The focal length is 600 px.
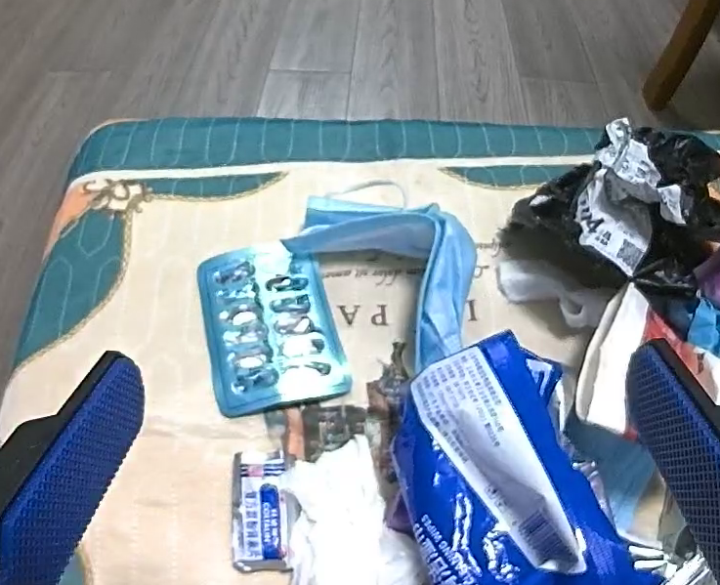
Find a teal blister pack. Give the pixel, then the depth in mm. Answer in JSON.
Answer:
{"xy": [270, 329], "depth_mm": 311}

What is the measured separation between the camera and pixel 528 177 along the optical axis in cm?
37.6

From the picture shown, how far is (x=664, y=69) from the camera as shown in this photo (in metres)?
0.710

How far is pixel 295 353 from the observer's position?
30.5 cm

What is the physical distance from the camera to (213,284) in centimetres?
32.8

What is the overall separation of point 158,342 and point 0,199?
508 millimetres

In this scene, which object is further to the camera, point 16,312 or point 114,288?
point 16,312

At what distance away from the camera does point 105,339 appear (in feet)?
1.023

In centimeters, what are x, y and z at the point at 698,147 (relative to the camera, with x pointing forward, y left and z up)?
(30.9, -20.2, 7.9)

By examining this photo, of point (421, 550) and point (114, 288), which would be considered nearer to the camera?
point (421, 550)

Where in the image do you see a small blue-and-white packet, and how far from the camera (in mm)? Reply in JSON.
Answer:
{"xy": [260, 518], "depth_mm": 260}

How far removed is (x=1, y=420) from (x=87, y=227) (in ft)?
0.438

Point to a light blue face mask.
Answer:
(416, 249)

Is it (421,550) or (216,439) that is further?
(216,439)

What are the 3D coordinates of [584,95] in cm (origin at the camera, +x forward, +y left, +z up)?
(76.9, -31.7, 27.0)

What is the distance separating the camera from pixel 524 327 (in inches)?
12.75

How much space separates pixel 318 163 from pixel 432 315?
14.2cm

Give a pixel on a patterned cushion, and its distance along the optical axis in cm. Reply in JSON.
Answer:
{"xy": [113, 283], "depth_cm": 33.0}

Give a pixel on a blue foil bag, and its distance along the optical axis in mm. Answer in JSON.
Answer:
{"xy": [504, 498], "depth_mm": 215}

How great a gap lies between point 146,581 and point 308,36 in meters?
0.778

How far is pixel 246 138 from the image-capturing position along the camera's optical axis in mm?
386

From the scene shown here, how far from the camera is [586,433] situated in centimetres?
23.7

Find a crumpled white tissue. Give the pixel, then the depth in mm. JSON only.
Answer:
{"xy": [348, 537], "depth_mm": 253}
